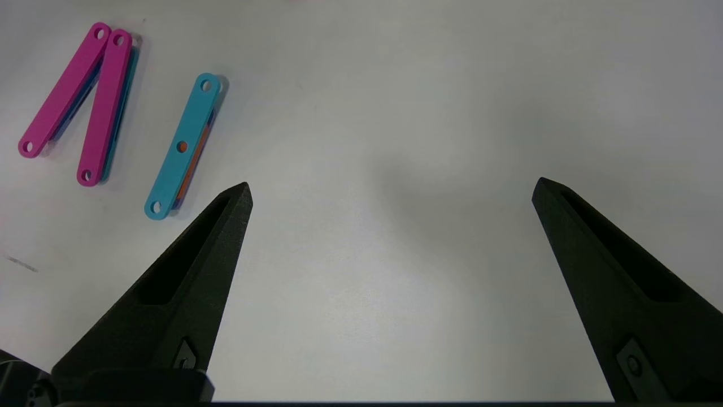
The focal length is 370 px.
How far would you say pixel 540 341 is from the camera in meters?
0.236

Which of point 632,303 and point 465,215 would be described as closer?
point 632,303

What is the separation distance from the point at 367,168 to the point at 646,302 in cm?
20.5

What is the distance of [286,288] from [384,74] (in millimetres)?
171

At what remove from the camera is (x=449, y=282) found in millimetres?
249

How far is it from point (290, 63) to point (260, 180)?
0.092 meters

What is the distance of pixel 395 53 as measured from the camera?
0.876 ft

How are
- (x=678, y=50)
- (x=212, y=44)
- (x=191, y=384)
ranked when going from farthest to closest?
(x=212, y=44) → (x=678, y=50) → (x=191, y=384)

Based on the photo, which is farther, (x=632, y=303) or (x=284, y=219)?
(x=284, y=219)

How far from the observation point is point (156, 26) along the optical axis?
0.993ft

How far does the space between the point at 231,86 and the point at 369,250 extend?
168 mm

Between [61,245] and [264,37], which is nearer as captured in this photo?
[264,37]

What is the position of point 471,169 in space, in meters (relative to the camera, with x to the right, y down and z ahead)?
(0.074, -0.027, 0.252)

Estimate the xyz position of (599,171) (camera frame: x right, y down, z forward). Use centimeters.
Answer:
(15.3, -2.4, 23.8)

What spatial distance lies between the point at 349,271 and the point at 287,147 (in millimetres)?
103

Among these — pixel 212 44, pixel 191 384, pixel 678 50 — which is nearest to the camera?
pixel 191 384

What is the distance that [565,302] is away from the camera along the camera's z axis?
0.236 metres

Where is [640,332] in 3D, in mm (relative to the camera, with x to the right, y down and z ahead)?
(55, 25, 73)

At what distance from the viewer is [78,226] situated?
0.998ft

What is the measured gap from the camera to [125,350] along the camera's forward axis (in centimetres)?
6.7

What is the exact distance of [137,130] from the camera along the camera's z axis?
300 millimetres

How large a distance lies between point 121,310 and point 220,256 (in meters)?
0.027

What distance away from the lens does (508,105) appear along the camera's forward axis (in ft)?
0.824
